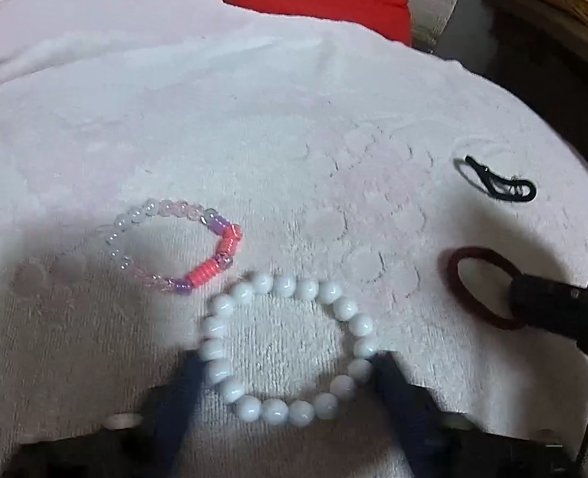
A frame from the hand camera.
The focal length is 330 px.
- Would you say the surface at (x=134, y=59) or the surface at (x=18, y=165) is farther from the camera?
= surface at (x=134, y=59)
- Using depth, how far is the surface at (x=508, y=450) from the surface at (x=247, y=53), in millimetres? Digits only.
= 344
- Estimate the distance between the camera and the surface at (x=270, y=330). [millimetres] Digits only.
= 121
